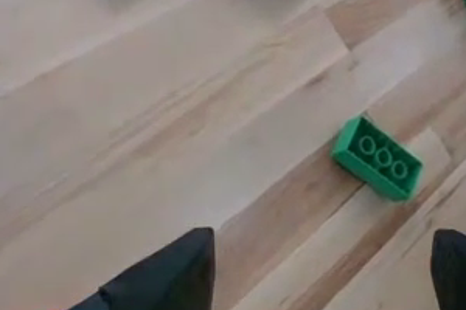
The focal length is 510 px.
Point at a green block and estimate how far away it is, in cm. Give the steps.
Location: (367, 152)
Endpoints: (341, 132), (416, 188)
Span in the image = √((416 - 341)² + (188 - 132)²) = 94 px
Actual span ≈ 7.1 cm
Distance = focal length · actual span / span in the image = 510 · 7.1 / 94 = 38.5 cm
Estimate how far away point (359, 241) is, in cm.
37.0
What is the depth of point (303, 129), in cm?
36.6
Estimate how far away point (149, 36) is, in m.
0.325
